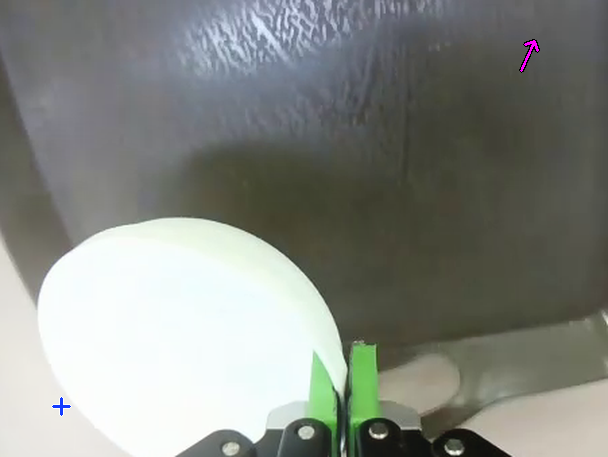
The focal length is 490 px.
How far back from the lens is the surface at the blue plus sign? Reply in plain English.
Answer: It's 0.288 m away.
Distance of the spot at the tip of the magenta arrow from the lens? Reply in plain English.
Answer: It's roughly 0.149 m from the lens.
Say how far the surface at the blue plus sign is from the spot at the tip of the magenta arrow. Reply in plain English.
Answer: Approximately 0.337 m.
